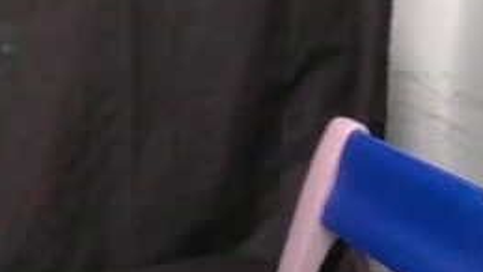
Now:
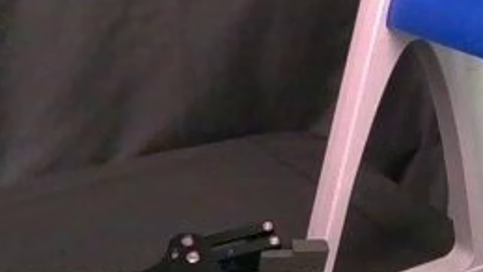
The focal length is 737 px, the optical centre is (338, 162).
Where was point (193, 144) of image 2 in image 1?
[137, 262]
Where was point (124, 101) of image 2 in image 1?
[76, 225]
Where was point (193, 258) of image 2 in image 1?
out of view
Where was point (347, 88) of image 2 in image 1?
[283, 268]
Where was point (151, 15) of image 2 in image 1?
[108, 149]
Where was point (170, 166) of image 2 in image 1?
out of view
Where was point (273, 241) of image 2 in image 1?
out of view
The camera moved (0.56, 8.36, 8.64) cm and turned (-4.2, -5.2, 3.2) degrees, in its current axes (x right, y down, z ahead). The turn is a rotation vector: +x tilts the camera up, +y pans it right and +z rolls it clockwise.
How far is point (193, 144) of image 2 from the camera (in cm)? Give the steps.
Match in image 1: (137, 262)
Lens distortion: small
Corrected for the turn = (137, 262) rotated by (4.2, 5.2, -3.2) degrees = (213, 215)
Disparity in y = 215 - 144 = 71 px
Pixels from centre = 215 - 162 = 53 px
Depth = (focal length · move down - pixels from centre · move ahead) / disparity = (737 · 8.36 - 53 · 8.64) / 71 = (6161.32 - 457.92) / 71 = 5703.4 / 71 = 80.3 cm
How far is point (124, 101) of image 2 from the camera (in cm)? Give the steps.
Match in image 1: (76, 225)
Lens distortion: small
Corrected for the turn = (76, 225) rotated by (4.2, 5.2, -3.2) degrees = (152, 182)
Disparity in y = 182 - 101 = 81 px
Pixels from centre = 182 - 162 = 20 px
Depth = (focal length · move down - pixels from centre · move ahead) / disparity = (737 · 8.36 - 20 · 8.64) / 81 = (6161.32 - 172.8) / 81 = 5988.52 / 81 = 73.9 cm
